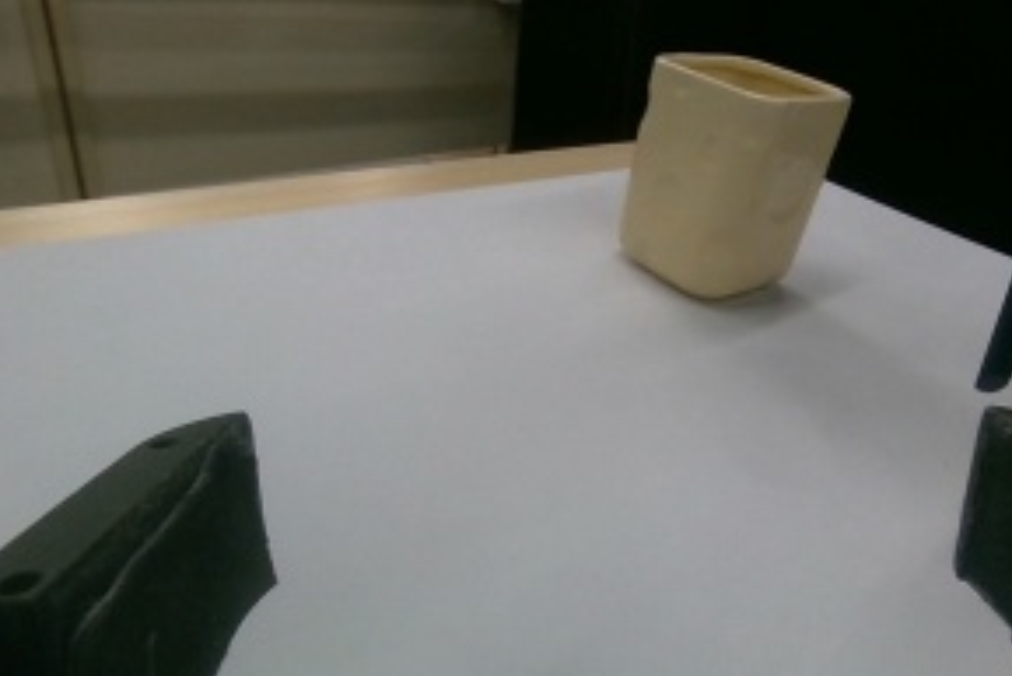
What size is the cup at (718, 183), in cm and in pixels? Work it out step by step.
Actual size ≈ 13.5 cm
Edge pixels: (683, 291), (759, 62)
Apparent size = √((759 − 683)² + (291 − 62)²) = 241 px
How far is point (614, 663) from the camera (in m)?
0.21
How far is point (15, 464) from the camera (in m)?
0.24
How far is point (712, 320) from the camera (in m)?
0.39
